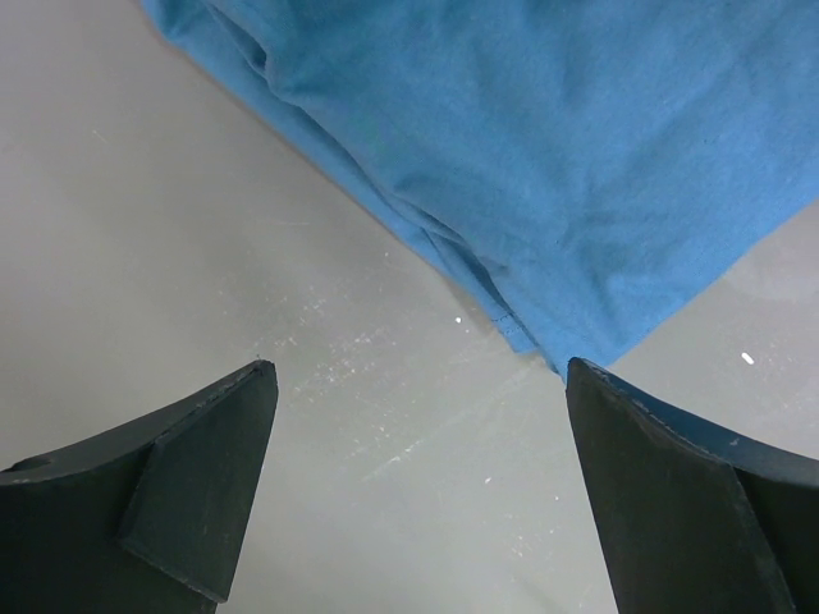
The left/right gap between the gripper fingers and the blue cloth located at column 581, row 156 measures 5.8 centimetres right.
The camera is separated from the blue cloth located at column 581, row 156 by 18.0 centimetres.
